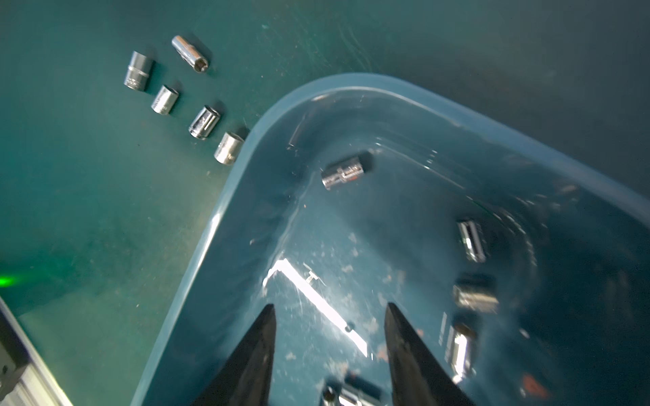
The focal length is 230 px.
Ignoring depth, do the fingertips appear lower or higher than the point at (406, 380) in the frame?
Higher.

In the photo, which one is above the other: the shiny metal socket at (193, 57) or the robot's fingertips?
The shiny metal socket at (193, 57).

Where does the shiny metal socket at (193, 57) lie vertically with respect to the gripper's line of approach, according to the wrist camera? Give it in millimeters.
98 mm up.

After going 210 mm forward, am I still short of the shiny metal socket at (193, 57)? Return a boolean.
False

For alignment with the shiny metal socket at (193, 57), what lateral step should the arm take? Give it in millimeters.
94 mm to the left.

